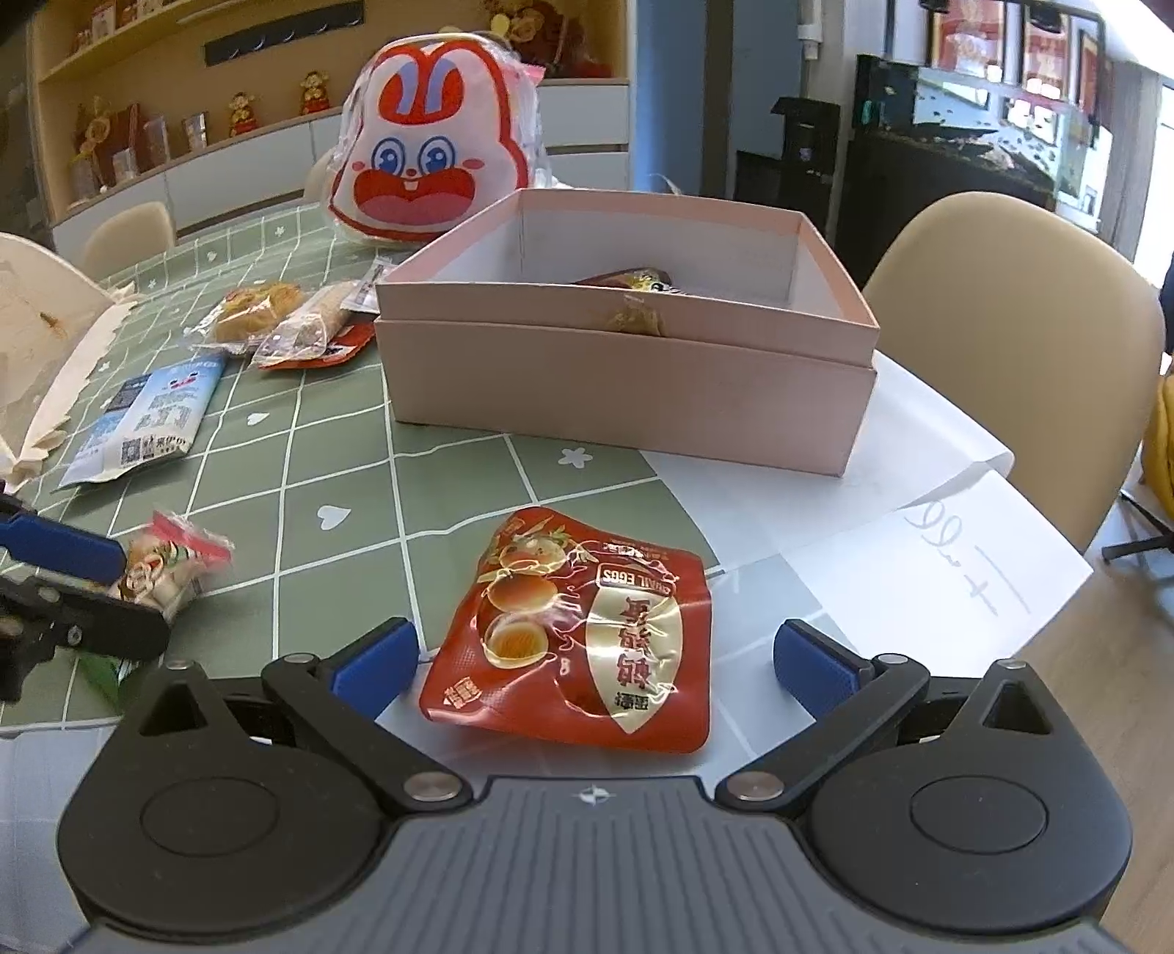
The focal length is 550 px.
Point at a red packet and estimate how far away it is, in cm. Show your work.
Position in the image: (580, 630)
Edge pixels: (458, 609), (708, 651)
Size in the image = √((708 − 458)² + (651 − 609)²) = 254 px
True size ≈ 6.9 cm
Distance from the camera = focal length × true size ÷ size in the image = 550 × 6.9 ÷ 254 = 14.9 cm
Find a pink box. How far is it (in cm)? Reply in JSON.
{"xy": [491, 339], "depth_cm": 20.2}
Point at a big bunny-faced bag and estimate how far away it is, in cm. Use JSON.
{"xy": [442, 130], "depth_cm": 38.8}
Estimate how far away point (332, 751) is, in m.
0.061
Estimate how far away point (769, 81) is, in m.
2.064
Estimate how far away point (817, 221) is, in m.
1.992
